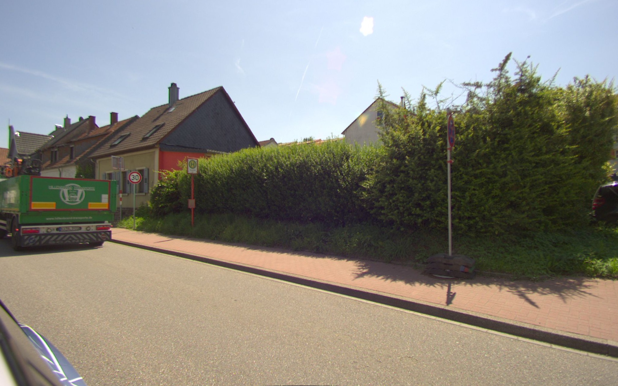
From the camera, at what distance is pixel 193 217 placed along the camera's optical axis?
12.9 metres

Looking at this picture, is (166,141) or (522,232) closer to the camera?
(522,232)

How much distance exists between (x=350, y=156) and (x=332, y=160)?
20.5 inches

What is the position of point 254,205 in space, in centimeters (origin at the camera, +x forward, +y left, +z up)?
(1116, 173, -45)

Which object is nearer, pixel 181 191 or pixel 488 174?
pixel 488 174

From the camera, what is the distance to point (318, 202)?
9.35 m

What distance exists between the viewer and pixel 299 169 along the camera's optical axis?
982 centimetres

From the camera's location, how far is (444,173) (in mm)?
6777

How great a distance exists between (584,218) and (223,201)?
11263 mm

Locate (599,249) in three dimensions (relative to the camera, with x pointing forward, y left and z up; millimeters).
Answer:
(6012, -5527, -1046)

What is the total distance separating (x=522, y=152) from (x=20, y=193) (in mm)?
12630

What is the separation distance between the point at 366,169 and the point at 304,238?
246cm

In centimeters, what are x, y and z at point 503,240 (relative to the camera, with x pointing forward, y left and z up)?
(663, -412, -98)

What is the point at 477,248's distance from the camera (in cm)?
653

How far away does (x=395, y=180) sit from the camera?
24.2ft

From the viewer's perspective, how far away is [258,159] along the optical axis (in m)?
11.6

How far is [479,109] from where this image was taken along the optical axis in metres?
7.01

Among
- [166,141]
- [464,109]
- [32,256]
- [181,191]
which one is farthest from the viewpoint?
[166,141]

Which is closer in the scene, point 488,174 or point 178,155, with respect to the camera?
point 488,174

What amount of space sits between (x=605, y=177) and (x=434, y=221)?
477 centimetres

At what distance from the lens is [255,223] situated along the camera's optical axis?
1067cm

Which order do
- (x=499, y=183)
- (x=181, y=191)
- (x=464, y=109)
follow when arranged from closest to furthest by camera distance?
1. (x=499, y=183)
2. (x=464, y=109)
3. (x=181, y=191)

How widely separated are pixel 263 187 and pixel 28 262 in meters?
6.49
